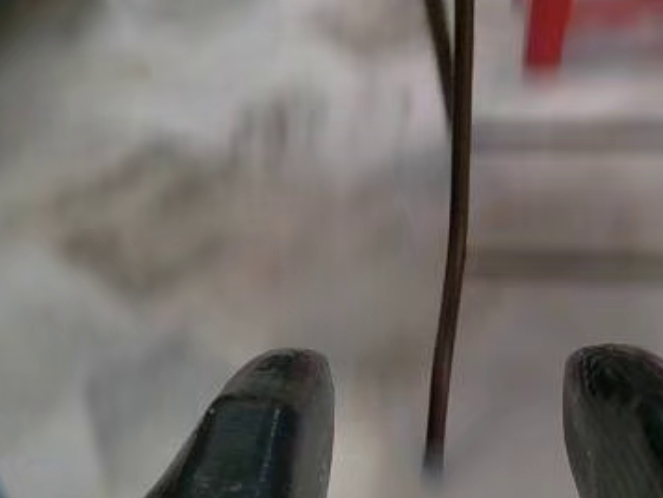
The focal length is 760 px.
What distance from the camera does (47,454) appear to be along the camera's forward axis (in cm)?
92.6

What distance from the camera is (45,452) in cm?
92.8

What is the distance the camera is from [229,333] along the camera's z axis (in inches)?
39.68

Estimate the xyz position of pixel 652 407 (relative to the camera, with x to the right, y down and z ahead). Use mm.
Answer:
(32, 16, 72)

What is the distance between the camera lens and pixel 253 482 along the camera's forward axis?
63 millimetres

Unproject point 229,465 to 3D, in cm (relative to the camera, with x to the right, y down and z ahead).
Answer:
(-0.9, 1.9, 6.5)

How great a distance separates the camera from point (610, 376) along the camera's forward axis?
8.4 cm

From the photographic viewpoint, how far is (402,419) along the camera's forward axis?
2.890 ft

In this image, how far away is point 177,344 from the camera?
1011mm

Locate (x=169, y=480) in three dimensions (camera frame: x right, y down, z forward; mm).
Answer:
(-15, 21, 67)

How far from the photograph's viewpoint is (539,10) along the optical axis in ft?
3.99

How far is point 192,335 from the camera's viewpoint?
1.02 meters
